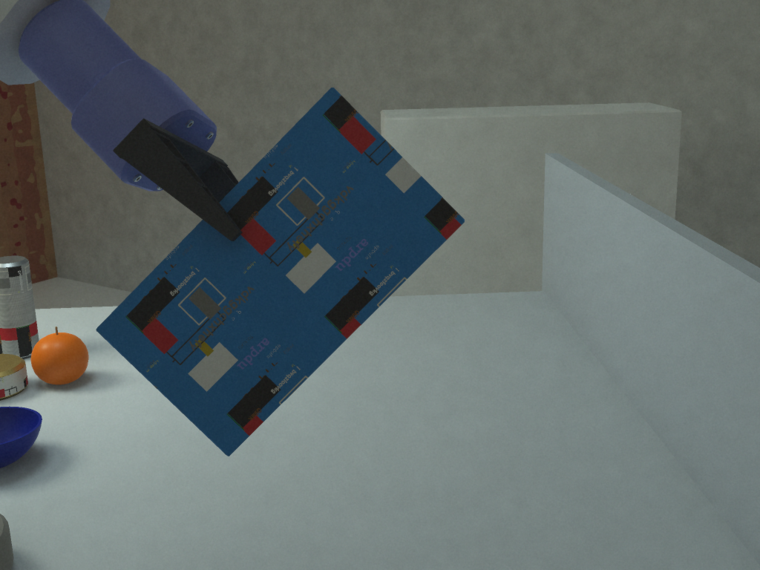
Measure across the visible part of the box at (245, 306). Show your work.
Physical size ≈ 17.1 cm
Edges: (160, 392), (399, 153)
Size in the image = √((399 − 160)² + (392 − 153)²) = 338 px
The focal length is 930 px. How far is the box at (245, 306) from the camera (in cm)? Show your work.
Depth = focal length × physical size / size in the image = 930 × 17.1 / 338 = 47.1 cm
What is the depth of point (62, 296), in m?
4.22
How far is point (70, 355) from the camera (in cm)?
113.4
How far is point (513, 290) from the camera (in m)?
1.95
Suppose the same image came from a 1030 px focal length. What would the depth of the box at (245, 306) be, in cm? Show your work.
Depth = focal length × physical size / size in the image = 1030 × 17.1 / 338 = 52.1 cm
